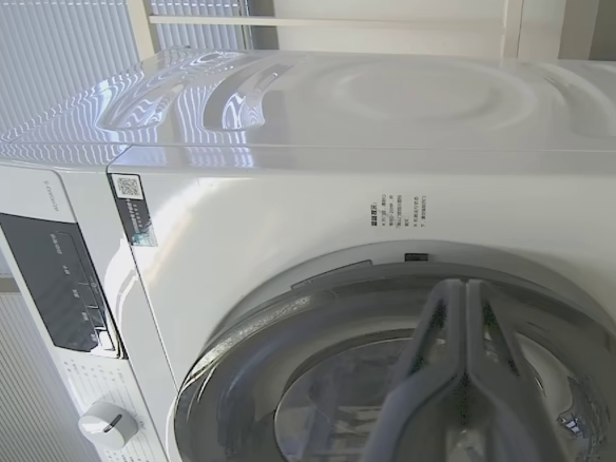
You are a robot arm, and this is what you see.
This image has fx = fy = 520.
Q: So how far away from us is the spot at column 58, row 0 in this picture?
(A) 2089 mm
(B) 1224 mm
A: (B) 1224 mm
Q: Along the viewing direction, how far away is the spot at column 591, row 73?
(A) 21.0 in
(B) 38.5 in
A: (A) 21.0 in
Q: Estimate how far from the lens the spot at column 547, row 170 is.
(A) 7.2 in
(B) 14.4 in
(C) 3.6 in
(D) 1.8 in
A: (B) 14.4 in
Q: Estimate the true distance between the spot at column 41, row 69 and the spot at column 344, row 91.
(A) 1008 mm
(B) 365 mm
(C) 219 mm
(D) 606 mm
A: (A) 1008 mm
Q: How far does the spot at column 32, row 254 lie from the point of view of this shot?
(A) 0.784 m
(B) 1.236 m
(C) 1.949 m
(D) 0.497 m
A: (D) 0.497 m
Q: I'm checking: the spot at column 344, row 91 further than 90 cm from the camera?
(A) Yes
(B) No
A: (B) No
